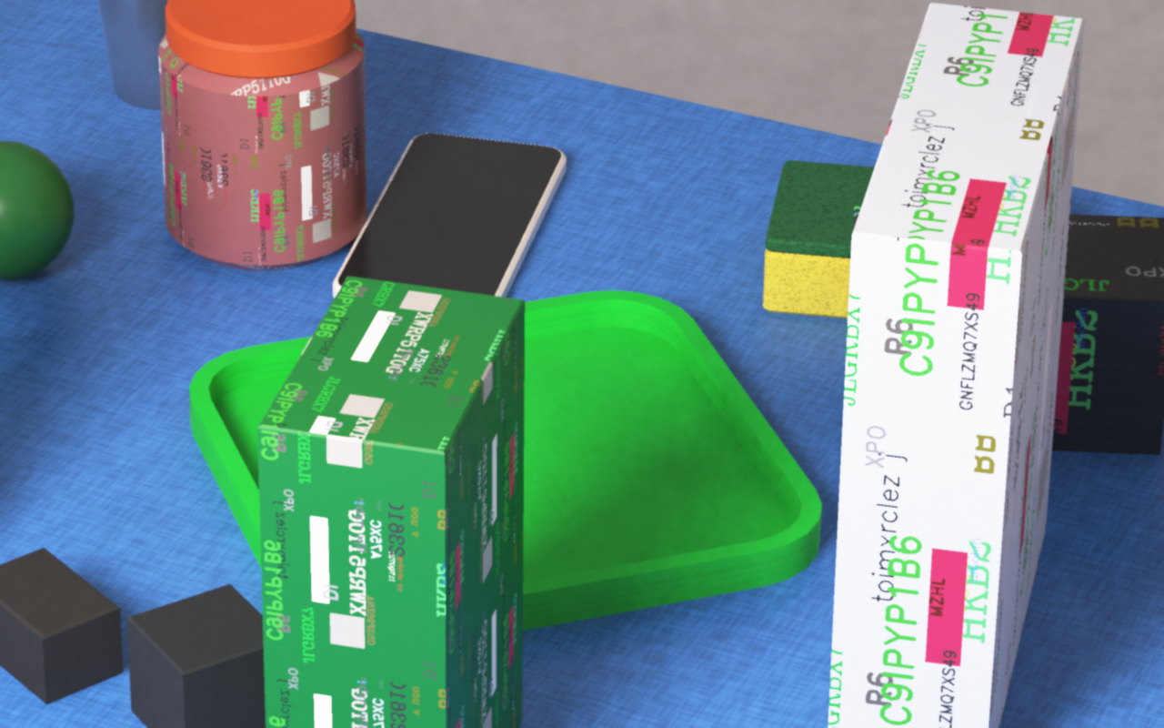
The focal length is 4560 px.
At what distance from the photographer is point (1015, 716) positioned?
160.5 centimetres

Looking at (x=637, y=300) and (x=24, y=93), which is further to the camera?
(x=24, y=93)

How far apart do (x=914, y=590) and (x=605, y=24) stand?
2.140 metres

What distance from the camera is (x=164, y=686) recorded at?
1.567 metres

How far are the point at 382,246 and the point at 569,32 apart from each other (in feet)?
5.796

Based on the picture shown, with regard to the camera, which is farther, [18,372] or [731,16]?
[731,16]

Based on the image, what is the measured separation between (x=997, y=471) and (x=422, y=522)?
195 mm

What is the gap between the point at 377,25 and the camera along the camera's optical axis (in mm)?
3630

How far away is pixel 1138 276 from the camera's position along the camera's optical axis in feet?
5.693

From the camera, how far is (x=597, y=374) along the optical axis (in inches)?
70.72

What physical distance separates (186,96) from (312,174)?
2.36 inches

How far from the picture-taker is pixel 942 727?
1.553 metres

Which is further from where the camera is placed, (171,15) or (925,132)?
(171,15)

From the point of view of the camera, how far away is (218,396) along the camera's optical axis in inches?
69.89

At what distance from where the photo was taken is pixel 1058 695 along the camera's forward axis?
161.6cm

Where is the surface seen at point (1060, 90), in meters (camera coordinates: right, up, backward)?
(0.163, 0.093, -1.551)

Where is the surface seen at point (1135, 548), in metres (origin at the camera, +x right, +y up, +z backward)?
(0.206, -0.069, -1.699)
